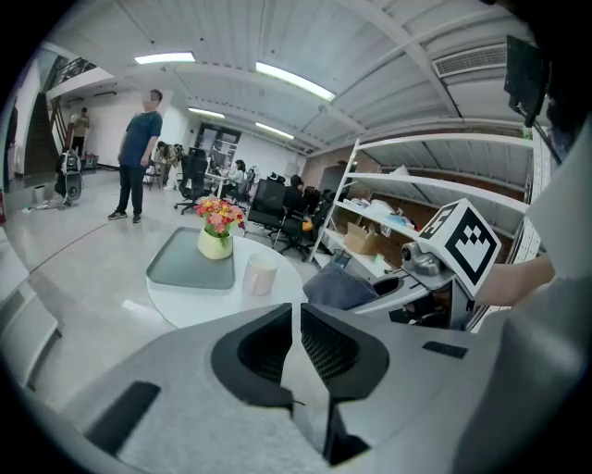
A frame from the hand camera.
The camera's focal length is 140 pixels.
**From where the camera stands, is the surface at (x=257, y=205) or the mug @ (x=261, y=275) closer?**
The mug @ (x=261, y=275).

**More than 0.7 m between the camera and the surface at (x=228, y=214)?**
no

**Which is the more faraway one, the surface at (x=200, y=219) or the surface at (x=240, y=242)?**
The more distant is the surface at (x=200, y=219).

